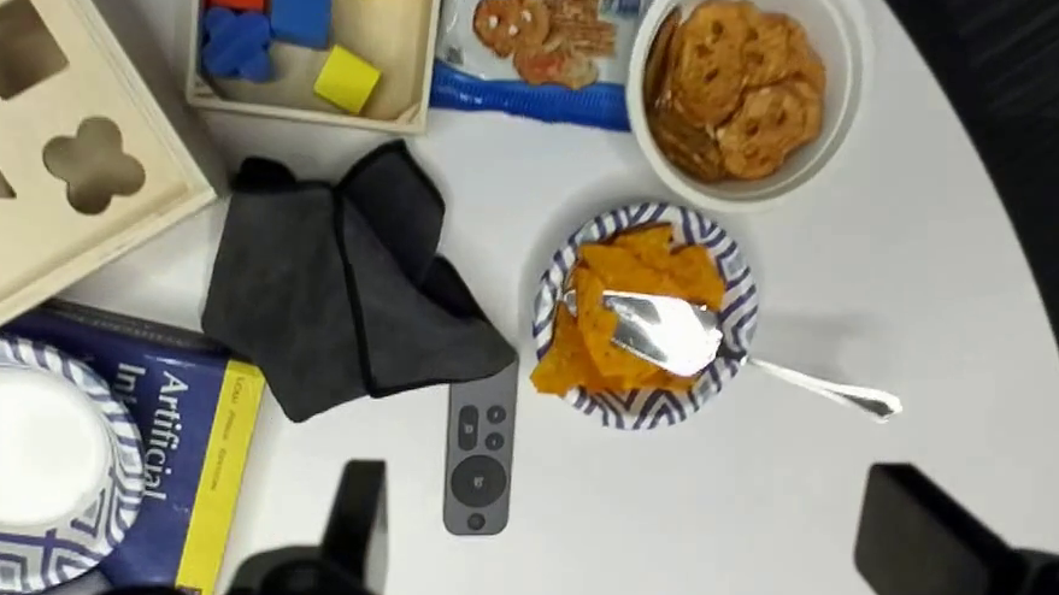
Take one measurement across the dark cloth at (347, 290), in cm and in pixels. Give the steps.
Actual span ≈ 13.7 cm
Edges: (321, 180), (372, 396)
Span in the image = √((372 - 321)² + (396 - 180)²) = 222 px
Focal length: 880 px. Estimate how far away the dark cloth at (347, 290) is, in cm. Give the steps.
Depth = focal length · actual span / span in the image = 880 · 13.7 / 222 = 54.3 cm
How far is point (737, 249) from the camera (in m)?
0.57
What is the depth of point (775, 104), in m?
0.55
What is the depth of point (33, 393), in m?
0.52
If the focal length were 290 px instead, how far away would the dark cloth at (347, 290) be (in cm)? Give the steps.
Depth = focal length · actual span / span in the image = 290 · 13.7 / 222 = 17.9 cm
